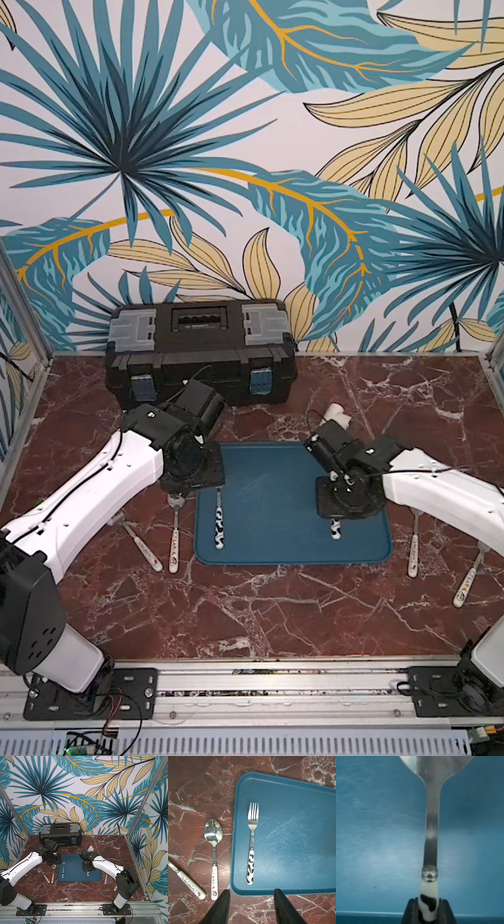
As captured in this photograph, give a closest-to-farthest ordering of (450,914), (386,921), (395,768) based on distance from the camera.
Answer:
(450,914) < (395,768) < (386,921)

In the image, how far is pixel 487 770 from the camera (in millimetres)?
132

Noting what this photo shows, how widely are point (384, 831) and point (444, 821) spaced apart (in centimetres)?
6.4

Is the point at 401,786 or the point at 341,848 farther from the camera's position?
the point at 341,848

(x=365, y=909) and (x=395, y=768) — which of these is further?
(x=365, y=909)

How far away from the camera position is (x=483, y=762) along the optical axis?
0.427 ft

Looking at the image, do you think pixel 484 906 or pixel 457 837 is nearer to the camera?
pixel 457 837

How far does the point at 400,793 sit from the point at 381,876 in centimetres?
8.9

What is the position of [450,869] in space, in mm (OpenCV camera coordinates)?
(34, 30, 166)

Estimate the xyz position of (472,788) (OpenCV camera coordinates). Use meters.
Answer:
(0.052, -0.047, 0.138)

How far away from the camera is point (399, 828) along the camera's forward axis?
0.16 meters

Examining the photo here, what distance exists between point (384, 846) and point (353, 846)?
0.112 feet

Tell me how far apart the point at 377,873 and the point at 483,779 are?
14.5 centimetres

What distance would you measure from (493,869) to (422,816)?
9.5 cm

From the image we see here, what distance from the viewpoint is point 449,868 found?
0.17 meters

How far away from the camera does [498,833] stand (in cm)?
14.9

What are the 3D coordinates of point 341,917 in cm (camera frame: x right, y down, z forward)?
(-9.3, 8.6, 20.0)

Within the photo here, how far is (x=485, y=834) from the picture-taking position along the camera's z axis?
5.93 inches

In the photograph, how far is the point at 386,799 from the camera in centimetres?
14.9

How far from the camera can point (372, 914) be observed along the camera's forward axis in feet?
0.64

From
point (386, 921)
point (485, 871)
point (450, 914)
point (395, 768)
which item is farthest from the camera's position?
point (386, 921)

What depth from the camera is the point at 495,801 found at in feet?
0.46
